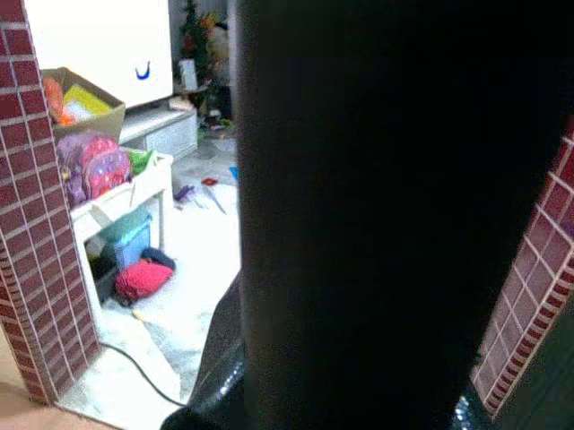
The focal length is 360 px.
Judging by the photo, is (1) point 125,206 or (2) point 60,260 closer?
(2) point 60,260

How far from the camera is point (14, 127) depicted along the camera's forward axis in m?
0.624

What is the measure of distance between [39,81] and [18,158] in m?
0.144

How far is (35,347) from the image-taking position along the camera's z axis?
770 millimetres

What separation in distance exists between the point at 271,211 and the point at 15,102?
2.436 feet

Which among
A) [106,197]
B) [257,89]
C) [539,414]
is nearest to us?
[257,89]

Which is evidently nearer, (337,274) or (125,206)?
(337,274)

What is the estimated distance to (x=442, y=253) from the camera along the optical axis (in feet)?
0.190

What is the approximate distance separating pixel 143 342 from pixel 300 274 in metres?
1.109

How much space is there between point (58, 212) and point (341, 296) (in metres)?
0.849

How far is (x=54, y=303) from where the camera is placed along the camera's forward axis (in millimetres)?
795

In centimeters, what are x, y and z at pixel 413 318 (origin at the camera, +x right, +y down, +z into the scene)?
(2.1, 1.8, 6.0)

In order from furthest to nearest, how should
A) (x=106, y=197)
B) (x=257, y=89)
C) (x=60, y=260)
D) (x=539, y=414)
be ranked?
(x=106, y=197), (x=60, y=260), (x=539, y=414), (x=257, y=89)

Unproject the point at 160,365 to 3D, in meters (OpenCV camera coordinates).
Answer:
(-0.334, 0.409, 0.969)

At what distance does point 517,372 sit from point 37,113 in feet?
2.886

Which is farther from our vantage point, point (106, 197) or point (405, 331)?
point (106, 197)

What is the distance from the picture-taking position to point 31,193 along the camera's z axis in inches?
26.88

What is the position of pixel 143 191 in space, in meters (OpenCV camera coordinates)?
(-0.430, -0.064, 1.107)

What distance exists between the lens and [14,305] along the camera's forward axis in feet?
2.291

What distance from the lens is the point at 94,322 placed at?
944mm

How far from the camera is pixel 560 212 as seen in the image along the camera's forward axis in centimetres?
46.2

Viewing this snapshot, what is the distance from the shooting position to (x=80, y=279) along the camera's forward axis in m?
0.863
